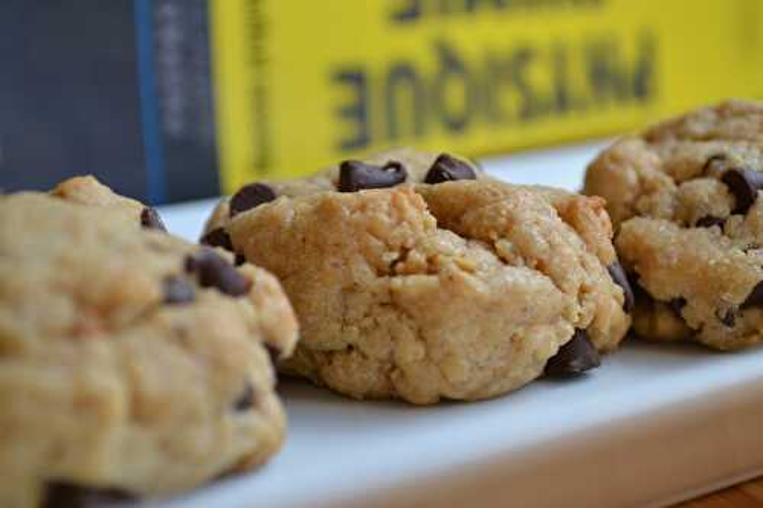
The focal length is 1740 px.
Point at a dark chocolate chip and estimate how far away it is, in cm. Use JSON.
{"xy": [81, 496], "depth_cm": 19.7}
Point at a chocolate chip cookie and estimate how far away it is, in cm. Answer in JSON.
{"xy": [432, 275], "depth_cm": 23.3}
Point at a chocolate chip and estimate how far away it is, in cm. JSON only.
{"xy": [370, 176], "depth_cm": 25.2}
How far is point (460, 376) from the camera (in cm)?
23.1
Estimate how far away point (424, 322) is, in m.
0.232
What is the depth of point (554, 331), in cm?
23.8
